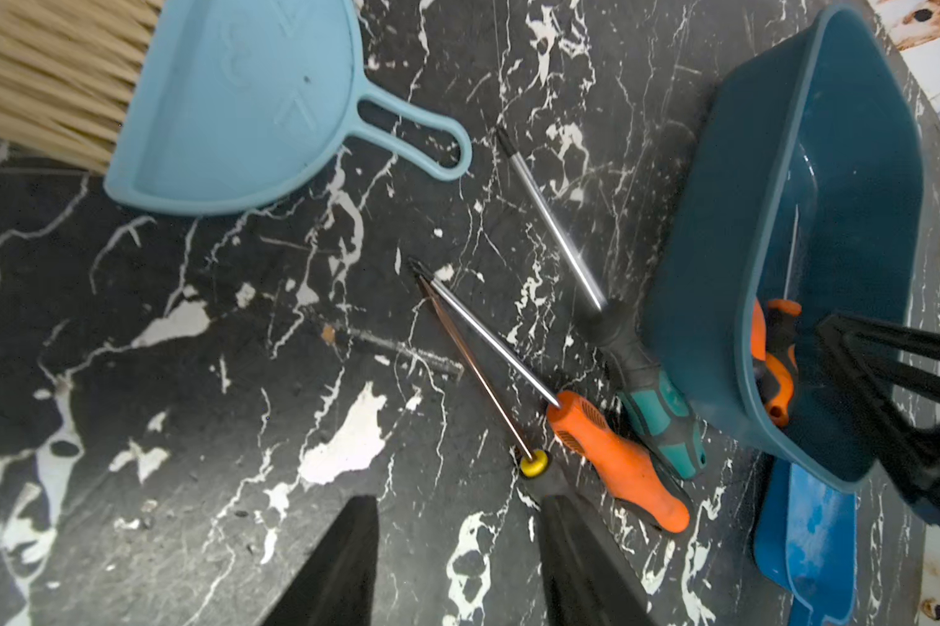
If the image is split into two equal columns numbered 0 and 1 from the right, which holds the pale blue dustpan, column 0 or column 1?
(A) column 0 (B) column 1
(B) column 1
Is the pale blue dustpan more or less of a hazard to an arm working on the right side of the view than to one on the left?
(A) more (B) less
(B) less
